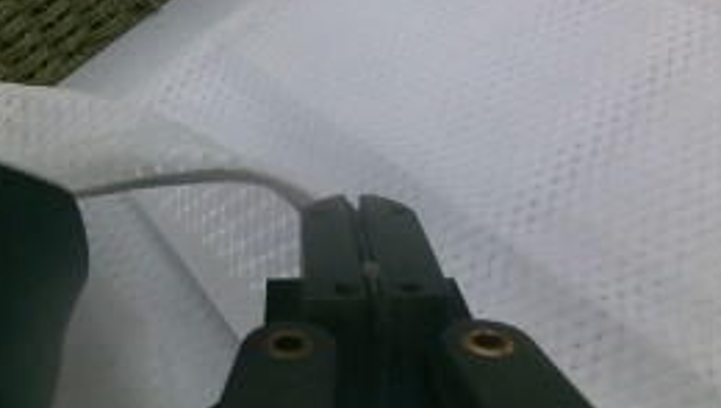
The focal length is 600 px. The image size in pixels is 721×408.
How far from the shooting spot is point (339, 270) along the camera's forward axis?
0.087m

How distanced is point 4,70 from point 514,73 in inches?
9.90

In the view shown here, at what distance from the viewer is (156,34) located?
0.329 meters

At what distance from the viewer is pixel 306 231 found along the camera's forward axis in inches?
4.00

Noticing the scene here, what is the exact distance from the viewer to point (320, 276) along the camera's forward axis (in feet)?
0.281

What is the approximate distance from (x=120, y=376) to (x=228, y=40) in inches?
7.14

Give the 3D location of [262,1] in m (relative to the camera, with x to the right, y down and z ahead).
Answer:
(-0.055, -0.112, 0.331)

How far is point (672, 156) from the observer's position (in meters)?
0.248

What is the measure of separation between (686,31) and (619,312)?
0.460 ft

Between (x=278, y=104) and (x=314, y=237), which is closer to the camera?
(x=314, y=237)

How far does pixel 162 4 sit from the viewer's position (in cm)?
34.2

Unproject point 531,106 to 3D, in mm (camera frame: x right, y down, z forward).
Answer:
(73, -42, 270)

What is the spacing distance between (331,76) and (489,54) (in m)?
0.075

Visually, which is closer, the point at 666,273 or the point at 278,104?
the point at 666,273

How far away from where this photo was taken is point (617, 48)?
281mm

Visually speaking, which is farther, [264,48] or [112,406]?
[264,48]

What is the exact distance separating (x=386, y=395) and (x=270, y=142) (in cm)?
20.5

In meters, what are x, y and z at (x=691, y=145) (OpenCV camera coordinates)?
(0.129, -0.023, 0.250)

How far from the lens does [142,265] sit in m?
0.247

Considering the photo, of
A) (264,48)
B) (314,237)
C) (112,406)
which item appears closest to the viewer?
(314,237)

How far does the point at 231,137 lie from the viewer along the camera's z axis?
28.1 centimetres

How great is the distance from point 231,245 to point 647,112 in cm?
17.9

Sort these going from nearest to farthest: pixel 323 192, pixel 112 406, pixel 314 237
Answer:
pixel 314 237, pixel 112 406, pixel 323 192
